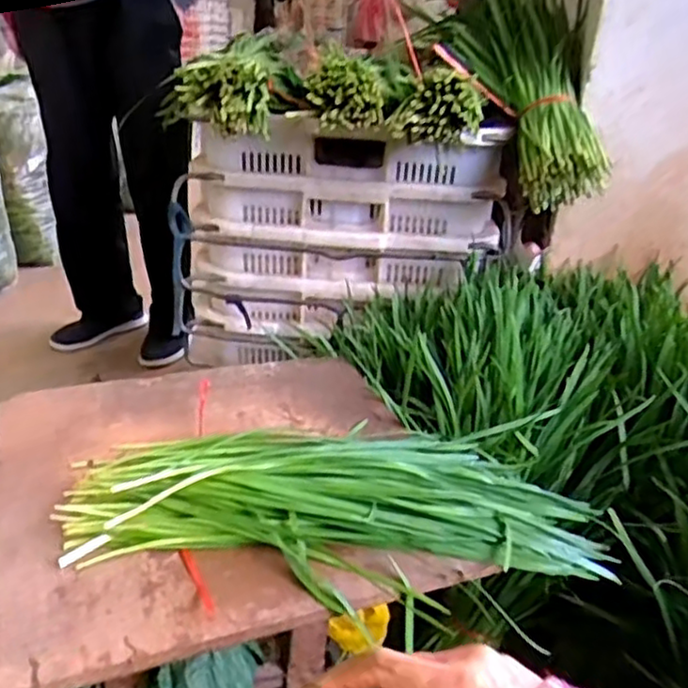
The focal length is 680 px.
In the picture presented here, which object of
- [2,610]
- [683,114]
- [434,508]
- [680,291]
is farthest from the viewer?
[680,291]

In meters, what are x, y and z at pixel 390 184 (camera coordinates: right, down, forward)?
(0.066, -0.225, 0.963)

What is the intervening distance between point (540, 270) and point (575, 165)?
0.609 ft

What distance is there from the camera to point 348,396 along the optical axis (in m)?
0.845

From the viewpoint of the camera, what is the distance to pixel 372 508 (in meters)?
0.598

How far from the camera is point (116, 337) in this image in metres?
1.740

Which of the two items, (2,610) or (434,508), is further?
(434,508)

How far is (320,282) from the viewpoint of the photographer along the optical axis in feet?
3.329

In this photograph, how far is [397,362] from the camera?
0.935m

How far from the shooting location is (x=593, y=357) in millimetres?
855

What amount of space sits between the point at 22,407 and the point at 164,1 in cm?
87.0

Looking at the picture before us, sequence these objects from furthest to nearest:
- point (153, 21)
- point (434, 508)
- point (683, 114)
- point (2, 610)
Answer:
point (153, 21) → point (683, 114) → point (434, 508) → point (2, 610)

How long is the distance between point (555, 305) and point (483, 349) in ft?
0.550

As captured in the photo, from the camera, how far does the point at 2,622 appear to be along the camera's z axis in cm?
50.8

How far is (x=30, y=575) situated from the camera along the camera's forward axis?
0.549 metres

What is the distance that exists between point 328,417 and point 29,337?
1142mm

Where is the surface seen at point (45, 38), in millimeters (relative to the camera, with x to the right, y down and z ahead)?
(-579, -594, 1324)

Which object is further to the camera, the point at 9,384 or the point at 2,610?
the point at 9,384

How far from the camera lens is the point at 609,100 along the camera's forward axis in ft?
2.896

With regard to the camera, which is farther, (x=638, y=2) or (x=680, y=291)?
(x=680, y=291)

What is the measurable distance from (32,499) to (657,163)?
865 mm

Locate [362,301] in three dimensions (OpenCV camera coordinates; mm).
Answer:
(26, -61, 977)

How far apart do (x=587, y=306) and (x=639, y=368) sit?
0.402 feet
